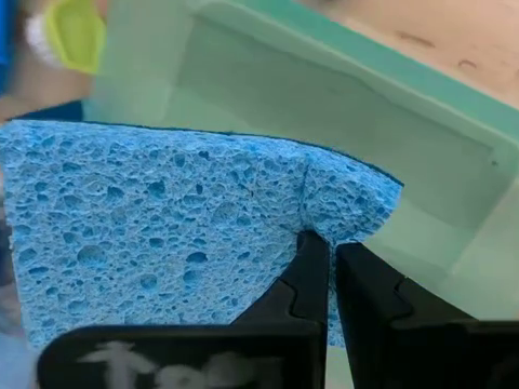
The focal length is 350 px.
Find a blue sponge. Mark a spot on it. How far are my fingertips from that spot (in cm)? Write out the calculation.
Where the fingertips would meet: pixel (338, 254), depth ≈ 10.9 cm
Blue sponge: pixel (165, 226), depth ≈ 11.6 cm
Ahead = object depth - fingertip depth = 11.6 - 10.9 = 0.7 cm
Right of the fingertips ≈ -5.6 cm
Down from the fingertips ≈ -0.8 cm
Distance = sqrt(ahead^2 + right^2 + down^2) = sqrt(0.7^2 + (-5.6)^2 + (-0.8)^2) = 5.7 cm
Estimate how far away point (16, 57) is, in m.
0.248
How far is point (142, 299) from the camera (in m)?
0.123
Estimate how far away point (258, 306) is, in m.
0.064
